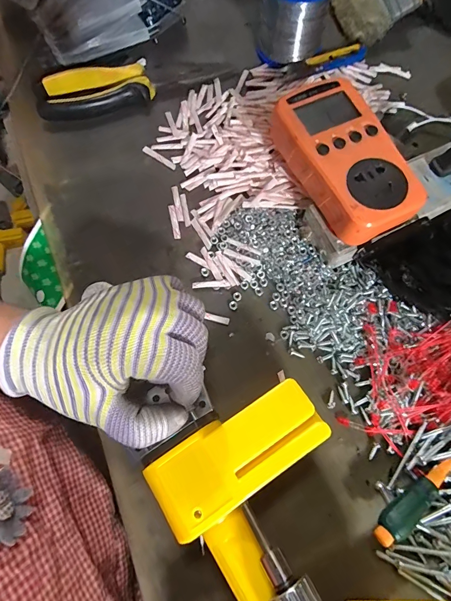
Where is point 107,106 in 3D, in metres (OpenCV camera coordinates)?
(-0.113, -0.186, 0.313)

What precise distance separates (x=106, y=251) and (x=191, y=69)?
0.670 feet

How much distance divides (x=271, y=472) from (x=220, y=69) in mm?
367

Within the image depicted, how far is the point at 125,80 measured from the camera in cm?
30.9

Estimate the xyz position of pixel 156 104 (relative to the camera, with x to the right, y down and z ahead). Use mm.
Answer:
(-67, -191, 320)

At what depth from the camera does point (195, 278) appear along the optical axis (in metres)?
0.279

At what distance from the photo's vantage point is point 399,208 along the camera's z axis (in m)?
0.223

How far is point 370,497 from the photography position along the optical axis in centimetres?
24.0

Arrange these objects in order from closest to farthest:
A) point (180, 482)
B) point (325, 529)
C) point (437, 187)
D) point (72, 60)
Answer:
1. point (180, 482)
2. point (325, 529)
3. point (437, 187)
4. point (72, 60)

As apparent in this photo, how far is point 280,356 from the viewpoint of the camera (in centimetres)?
26.2

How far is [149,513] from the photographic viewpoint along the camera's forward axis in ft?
0.760

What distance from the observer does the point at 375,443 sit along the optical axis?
0.246 meters

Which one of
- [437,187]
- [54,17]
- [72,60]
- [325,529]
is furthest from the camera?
[72,60]

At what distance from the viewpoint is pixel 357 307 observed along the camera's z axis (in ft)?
0.853

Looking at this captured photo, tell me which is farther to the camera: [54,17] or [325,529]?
[54,17]

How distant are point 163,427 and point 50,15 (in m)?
0.366

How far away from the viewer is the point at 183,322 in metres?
0.198

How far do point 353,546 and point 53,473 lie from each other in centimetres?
21.4

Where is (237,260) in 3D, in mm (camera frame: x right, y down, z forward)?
(11, -34, 280)

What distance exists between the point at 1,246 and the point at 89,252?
1.007m

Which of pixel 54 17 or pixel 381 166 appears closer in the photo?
pixel 381 166

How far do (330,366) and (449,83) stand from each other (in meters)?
0.320
